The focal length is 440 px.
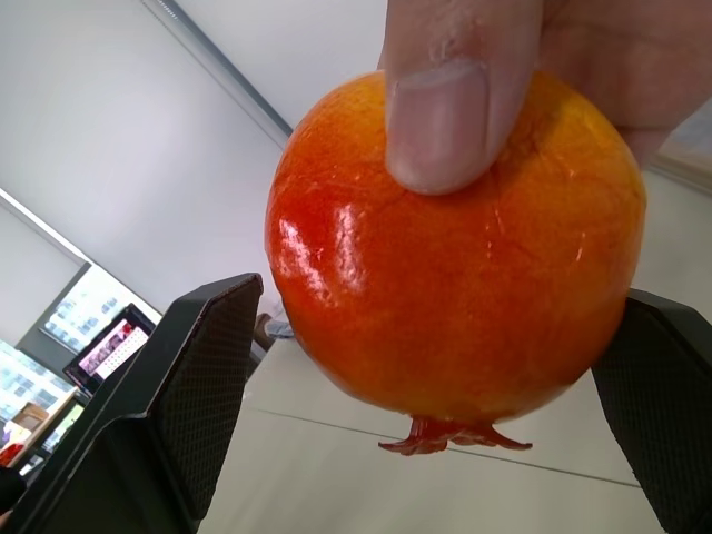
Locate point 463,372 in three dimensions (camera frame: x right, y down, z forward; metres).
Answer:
(0.017, 0.016, 0.067)

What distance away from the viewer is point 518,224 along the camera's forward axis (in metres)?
0.066

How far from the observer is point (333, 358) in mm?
75

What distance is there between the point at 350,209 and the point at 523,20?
3.7 centimetres

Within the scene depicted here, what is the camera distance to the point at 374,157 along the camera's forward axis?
0.231ft

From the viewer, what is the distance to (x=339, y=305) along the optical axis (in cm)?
7.1

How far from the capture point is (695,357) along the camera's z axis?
0.064 meters

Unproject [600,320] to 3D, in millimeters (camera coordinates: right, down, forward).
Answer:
(40, 9, 70)

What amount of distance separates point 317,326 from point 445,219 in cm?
2.7

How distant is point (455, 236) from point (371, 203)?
14 millimetres

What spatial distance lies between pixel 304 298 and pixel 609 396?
6.3 cm

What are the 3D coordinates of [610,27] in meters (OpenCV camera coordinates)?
(0.057, -0.052, 0.095)

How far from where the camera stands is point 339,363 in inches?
2.94

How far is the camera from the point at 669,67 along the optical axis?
0.097 meters

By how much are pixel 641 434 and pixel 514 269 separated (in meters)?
0.041

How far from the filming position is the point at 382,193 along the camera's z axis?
6.8cm

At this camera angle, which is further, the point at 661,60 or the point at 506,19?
the point at 661,60

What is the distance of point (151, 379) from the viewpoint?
6.1 cm

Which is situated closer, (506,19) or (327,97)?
(506,19)
